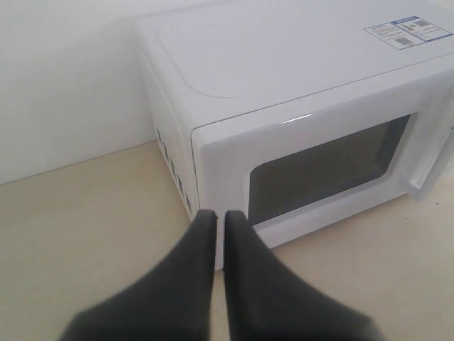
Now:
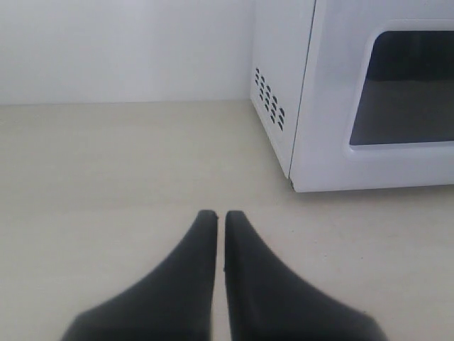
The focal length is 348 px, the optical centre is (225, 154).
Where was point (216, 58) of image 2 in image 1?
[113, 117]
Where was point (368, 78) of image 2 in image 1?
[249, 192]
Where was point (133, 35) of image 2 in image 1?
[17, 121]
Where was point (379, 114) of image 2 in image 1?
[265, 205]
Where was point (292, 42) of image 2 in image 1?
[180, 154]
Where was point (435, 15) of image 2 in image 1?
[290, 148]
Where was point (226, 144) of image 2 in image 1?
[145, 212]
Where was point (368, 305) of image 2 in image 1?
out of view
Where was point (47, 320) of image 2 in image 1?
out of view
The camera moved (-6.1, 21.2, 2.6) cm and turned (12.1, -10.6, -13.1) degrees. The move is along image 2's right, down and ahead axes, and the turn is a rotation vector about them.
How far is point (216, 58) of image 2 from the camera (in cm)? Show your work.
Same point in image 1: (113, 117)
Lens distortion: small
Corrected for the turn = (113, 117) rotated by (-12.1, 10.6, 13.1) degrees = (183, 174)
Parallax in y = 174 - 58 = 116 px
Pixels from centre = 174 - 154 = 20 px
Depth = (focal length * move down - pixels from centre * move ahead) / parallax = (348 * 21.2 - 20 * 2.6) / 116 = (7377.6 - 52) / 116 = 7325.6 / 116 = 63.2 cm
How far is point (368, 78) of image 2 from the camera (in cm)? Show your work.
Same point in image 1: (249, 192)
Lens distortion: small
Corrected for the turn = (249, 192) rotated by (-12.1, 10.6, 13.1) degrees = (299, 284)
Parallax in y = 284 - 78 = 206 px
Pixels from centre = 284 - 154 = 130 px
Depth = (focal length * move down - pixels from centre * move ahead) / parallax = (348 * 21.2 - 130 * 2.6) / 206 = (7377.6 - 338) / 206 = 7039.6 / 206 = 34.2 cm
